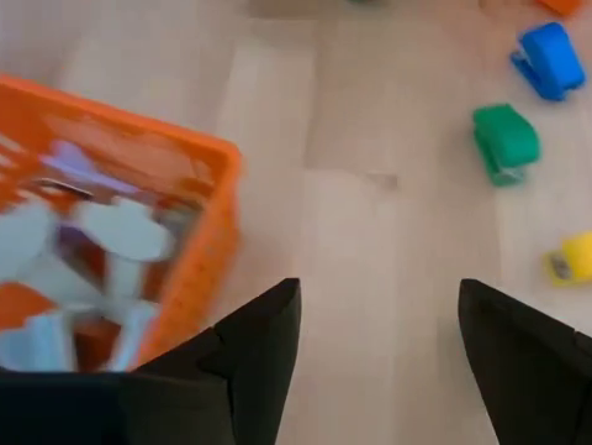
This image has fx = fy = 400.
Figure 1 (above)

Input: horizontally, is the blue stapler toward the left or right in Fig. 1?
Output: right
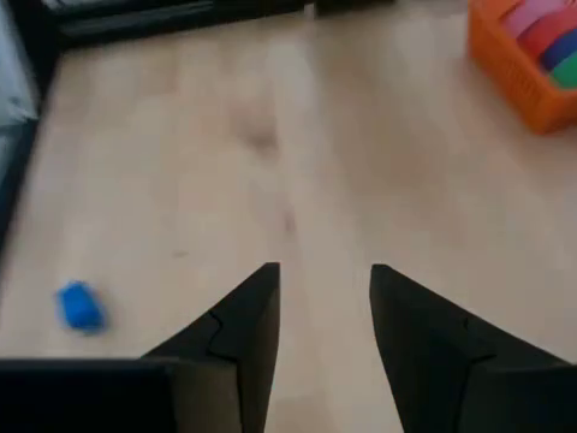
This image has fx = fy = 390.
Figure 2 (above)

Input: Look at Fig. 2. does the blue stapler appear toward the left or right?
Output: left
